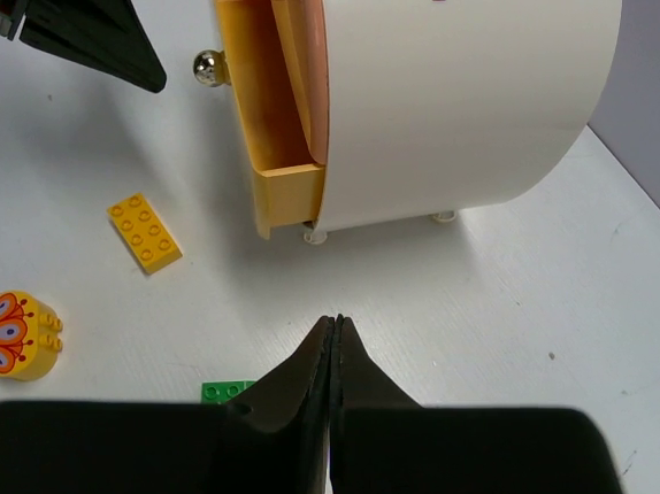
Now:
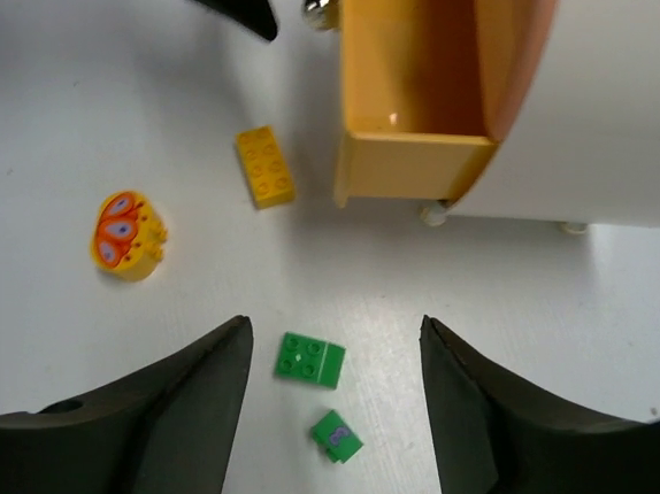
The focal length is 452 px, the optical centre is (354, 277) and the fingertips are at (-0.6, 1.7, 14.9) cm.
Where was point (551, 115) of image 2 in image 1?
[358, 134]
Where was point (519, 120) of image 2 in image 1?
[333, 143]
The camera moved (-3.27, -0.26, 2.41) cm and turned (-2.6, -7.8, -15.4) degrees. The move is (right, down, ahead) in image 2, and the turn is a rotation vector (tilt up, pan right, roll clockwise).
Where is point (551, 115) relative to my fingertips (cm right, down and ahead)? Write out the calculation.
Match in image 1: (358, 134)
Lens distortion: small
Corrected for the turn = (358, 134) rotated by (2.6, 7.8, 15.4) degrees = (462, 124)
Parallax in x = 462 - 551 = -89 px
Pixels from centre = 462 - 354 = 108 px
Depth = (focal length * move right - pixels from centre * move ahead) / parallax = (452 * (-3.27) - 108 * 2.41) / (-89) = (-1478.04 - 260.28) / (-89) = -1738.32 / (-89) = 19.5 cm
Right of the camera = (x - centre x) * depth / focal length = (551 - 354) * 19.5 / 452 = 8.5 cm
Down from the camera = (y - centre y) * depth / focal length = (115 - 277) * 19.5 / 452 = -7.0 cm
Offset = (right, down, depth) - fingertips = (8.5, -7.0, 19.5) - (-0.6, 1.7, 14.9) = (9.1, -8.7, 4.6) cm
Between the fingers? no
